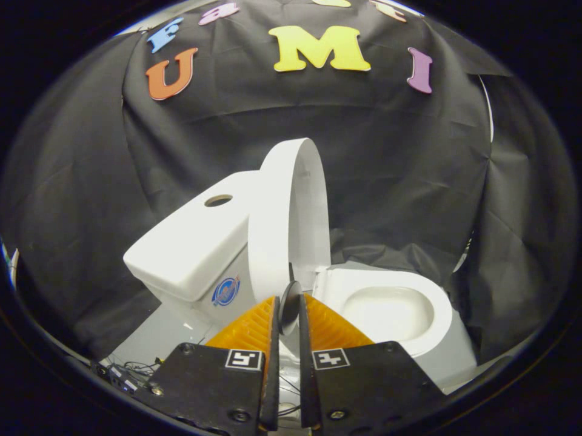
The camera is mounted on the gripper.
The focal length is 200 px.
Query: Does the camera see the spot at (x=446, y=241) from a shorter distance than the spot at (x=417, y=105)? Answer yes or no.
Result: no
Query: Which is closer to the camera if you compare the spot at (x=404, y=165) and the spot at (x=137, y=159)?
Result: the spot at (x=404, y=165)
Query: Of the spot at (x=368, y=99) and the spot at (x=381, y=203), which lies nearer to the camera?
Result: the spot at (x=368, y=99)
